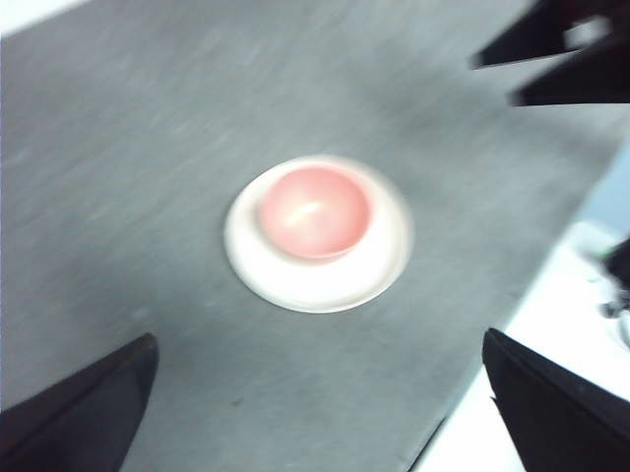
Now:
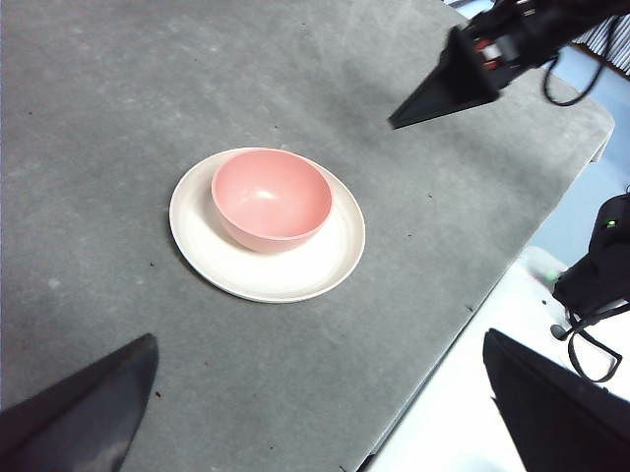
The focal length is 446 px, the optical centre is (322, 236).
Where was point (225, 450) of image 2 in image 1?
[298, 447]
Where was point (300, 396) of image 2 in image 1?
[358, 396]
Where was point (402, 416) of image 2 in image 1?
[452, 407]
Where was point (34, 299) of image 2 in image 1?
[127, 329]
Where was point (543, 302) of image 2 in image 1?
[591, 281]
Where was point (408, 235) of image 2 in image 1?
[449, 228]
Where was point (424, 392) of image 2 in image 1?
[473, 383]
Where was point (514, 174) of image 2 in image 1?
[559, 146]
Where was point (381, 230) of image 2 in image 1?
[423, 227]
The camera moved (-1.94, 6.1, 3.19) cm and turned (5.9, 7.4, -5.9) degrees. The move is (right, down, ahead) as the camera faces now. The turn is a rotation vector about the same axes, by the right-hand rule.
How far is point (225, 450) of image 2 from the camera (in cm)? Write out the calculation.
Same point in image 1: (298, 447)
Lens distortion: small
Without the rotation = (298, 447) rotated by (-5.9, -7.4, 5.9) degrees = (211, 504)
Shift in y = 504 − 450 = 54 px
Pixels from centre = 504 − 236 = 268 px
Depth = (focal length × move down − pixels from centre × move ahead) / shift = (446 × 6.1 − 268 × 3.19) / 54 = (2720.6 − 854.92) / 54 = 1865.68 / 54 = 34.5 cm
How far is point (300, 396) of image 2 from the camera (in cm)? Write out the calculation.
Same point in image 1: (358, 396)
Lens distortion: small
Without the rotation = (358, 396) rotated by (-5.9, -7.4, 5.9) degrees = (281, 450)
Shift in y = 450 − 396 = 54 px
Pixels from centre = 450 − 236 = 214 px
Depth = (focal length × move down − pixels from centre × move ahead) / shift = (446 × 6.1 − 214 × 3.19) / 54 = (2720.6 − 682.66) / 54 = 2037.94 / 54 = 37.7 cm
